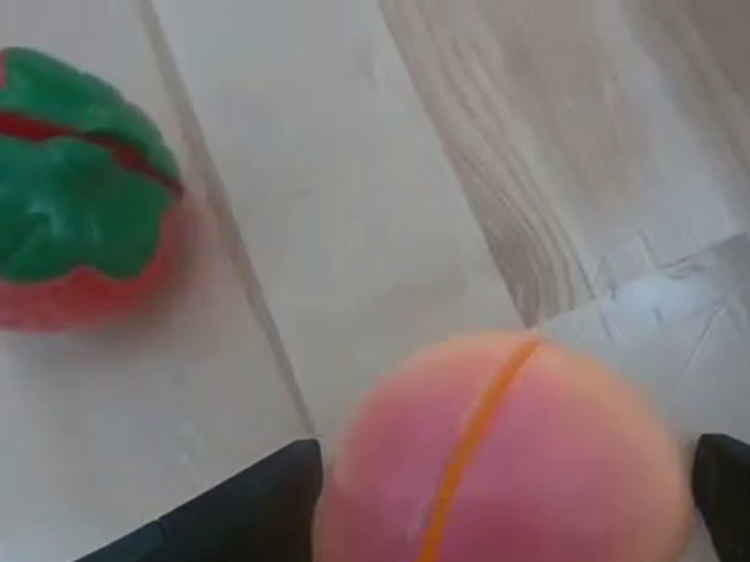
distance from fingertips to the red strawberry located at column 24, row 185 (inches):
3.4
